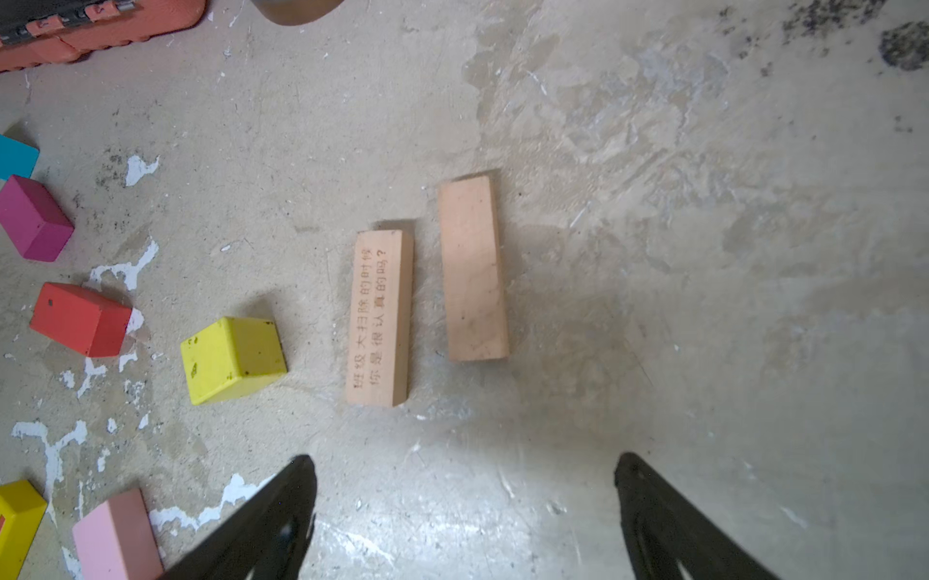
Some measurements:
In a horizontally mirrored copy of this shot, the plain wood bar near (472, 266) sits on which side of the yellow cube near (231, 359), left or right? Answer: left
Which of the yellow cube near (231, 359) or the plain wood bar near (472, 266) has the larger y coordinate if y increases upward in the image? Answer: the plain wood bar
In the horizontal range covered by the yellow cube near (231, 359) and the plain wood bar near (472, 266), is the yellow cube near (231, 359) at the right or left end? Answer: left
